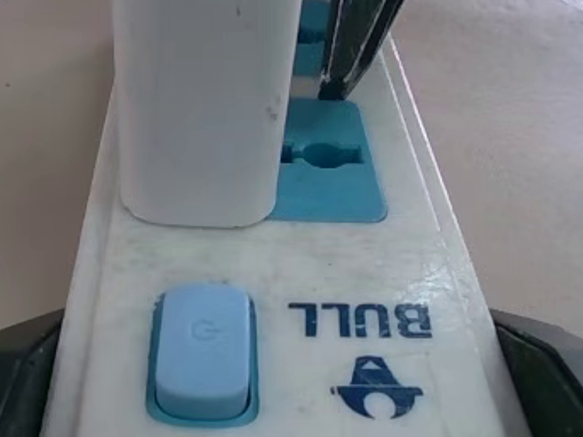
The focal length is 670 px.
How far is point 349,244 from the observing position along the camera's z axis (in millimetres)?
99

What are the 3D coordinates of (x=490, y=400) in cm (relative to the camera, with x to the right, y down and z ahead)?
(2.3, 2.2, 8.1)

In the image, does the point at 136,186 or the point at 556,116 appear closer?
the point at 136,186

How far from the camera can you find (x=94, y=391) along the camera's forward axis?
7.4cm

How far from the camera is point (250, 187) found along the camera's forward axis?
0.309 ft

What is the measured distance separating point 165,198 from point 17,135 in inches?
3.01

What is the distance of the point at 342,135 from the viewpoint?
0.116m

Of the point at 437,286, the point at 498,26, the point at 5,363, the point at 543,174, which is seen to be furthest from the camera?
the point at 498,26

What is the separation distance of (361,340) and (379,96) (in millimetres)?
57

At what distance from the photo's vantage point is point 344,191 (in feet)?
0.350

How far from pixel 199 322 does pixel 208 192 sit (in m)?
0.021

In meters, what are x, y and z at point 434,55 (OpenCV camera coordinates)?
(0.040, -0.046, 0.203)

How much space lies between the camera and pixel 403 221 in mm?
104

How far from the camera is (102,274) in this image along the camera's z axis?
0.291ft

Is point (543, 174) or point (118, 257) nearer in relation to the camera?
point (118, 257)

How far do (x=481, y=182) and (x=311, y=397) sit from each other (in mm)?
97

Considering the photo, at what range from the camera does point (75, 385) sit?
0.248 ft

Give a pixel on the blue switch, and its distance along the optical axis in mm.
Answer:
(203, 354), 76 mm
